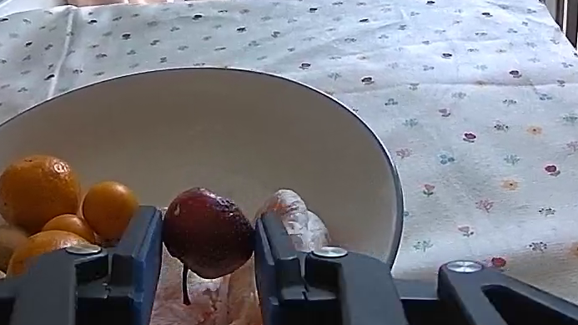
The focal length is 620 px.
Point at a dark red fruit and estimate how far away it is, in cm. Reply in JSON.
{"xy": [205, 232], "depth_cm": 12.7}
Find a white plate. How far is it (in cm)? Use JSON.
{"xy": [238, 134], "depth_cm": 29.6}
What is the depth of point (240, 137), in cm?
29.5
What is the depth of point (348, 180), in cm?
24.4
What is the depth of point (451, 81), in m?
0.337
